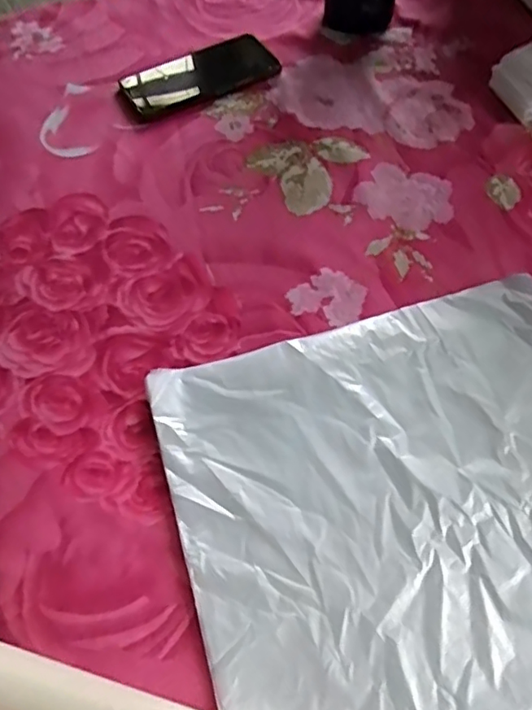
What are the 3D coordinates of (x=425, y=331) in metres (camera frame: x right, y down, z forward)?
(0.121, -0.018, 0.435)

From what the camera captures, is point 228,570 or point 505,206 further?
point 505,206

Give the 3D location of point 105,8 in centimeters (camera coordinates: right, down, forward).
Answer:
(-18.7, -40.2, 66.8)

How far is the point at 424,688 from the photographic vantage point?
0.320m

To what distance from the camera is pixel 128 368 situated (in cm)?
44.3

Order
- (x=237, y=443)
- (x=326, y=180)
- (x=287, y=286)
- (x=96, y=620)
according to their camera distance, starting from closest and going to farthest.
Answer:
(x=96, y=620), (x=237, y=443), (x=287, y=286), (x=326, y=180)

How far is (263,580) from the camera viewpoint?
0.354m

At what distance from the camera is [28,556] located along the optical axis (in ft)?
1.235

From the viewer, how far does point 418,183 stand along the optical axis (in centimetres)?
52.5

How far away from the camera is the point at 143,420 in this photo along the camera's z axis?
41.8 centimetres

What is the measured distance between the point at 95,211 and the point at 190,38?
0.256 metres

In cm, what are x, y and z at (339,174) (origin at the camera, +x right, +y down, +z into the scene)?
(6.8, -16.7, 53.4)

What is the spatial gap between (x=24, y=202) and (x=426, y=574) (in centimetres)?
46.4

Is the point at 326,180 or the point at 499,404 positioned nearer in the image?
the point at 499,404

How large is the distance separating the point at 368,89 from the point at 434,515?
42.7 cm

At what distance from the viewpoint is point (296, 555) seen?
0.362 metres

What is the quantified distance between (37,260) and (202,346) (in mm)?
177

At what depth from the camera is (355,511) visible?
37.2cm

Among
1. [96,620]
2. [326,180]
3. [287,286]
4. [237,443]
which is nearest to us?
[96,620]

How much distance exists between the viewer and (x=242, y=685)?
12.76 inches

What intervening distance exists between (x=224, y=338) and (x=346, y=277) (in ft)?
0.375

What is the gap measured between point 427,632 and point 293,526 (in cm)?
9.8

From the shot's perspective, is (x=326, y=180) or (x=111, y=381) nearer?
(x=111, y=381)
